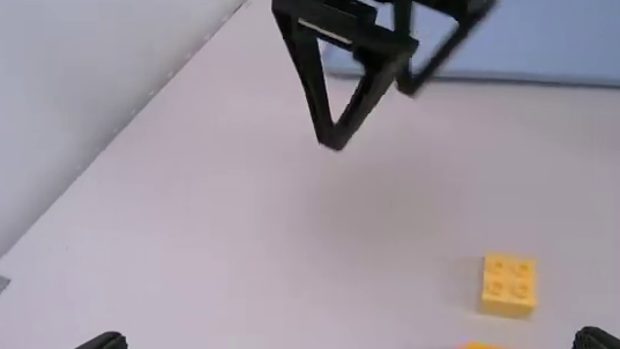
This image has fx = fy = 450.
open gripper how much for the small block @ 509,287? 34 mm
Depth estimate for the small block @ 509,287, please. 293 mm
